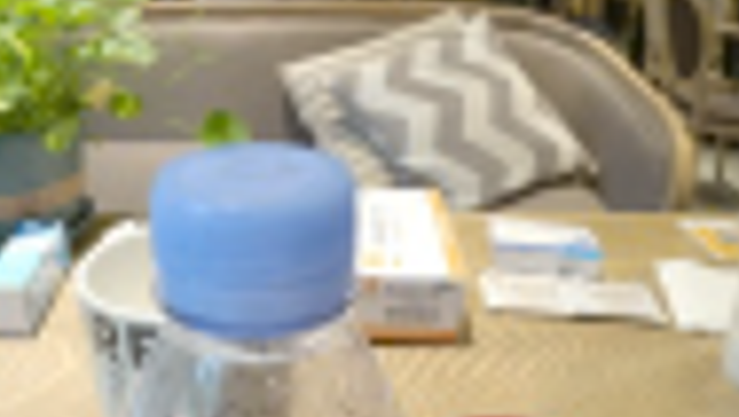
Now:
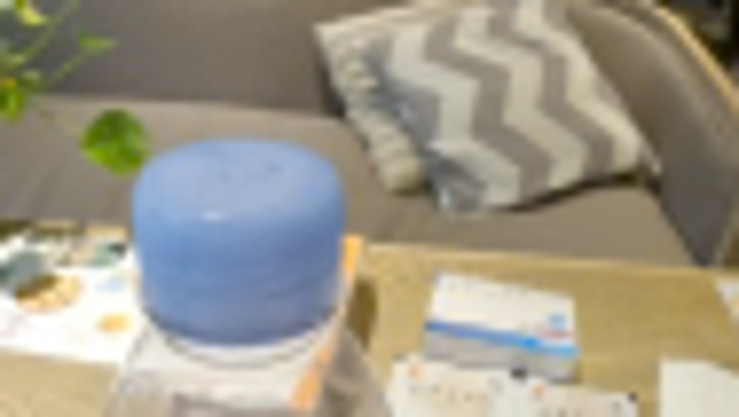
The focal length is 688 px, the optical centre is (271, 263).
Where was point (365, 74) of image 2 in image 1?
[333, 106]
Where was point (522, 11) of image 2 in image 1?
[467, 43]
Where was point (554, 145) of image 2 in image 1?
[507, 154]
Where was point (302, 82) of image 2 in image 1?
[271, 117]
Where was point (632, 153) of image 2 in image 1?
[572, 157]
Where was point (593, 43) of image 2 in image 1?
[529, 66]
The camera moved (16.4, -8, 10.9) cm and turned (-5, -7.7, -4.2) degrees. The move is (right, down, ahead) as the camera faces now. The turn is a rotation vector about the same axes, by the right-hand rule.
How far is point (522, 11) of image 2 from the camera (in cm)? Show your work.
Match in image 1: (467, 43)
Lens distortion: too large to triangulate
Depth by eye: about 111.4 cm
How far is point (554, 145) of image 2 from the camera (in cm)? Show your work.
Match in image 1: (507, 154)
Lens distortion: too large to triangulate
Depth by eye: about 103.6 cm
